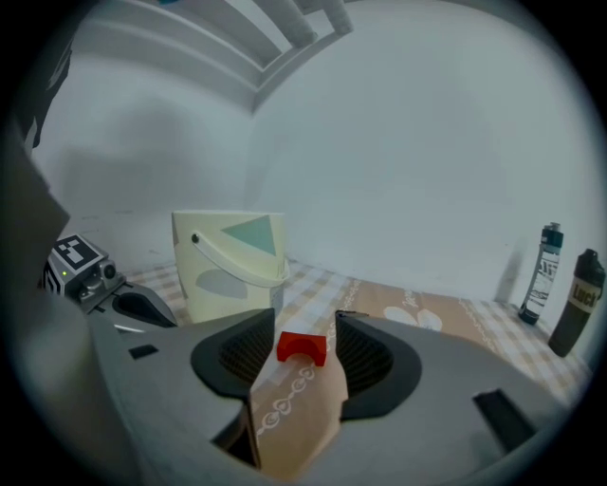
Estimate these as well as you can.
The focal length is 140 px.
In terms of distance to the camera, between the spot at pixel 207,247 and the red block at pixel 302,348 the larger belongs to the red block at pixel 302,348.
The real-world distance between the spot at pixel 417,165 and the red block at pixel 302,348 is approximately 0.497 m.
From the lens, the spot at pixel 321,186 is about 0.457 m away.
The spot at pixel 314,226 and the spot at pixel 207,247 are 0.382 m apart.
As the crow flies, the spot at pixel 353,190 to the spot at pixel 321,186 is 0.105 m.
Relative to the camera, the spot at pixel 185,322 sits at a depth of 0.189 m.
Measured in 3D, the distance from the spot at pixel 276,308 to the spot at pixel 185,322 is 0.172 m.
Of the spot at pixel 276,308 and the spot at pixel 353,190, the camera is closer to the spot at pixel 276,308.
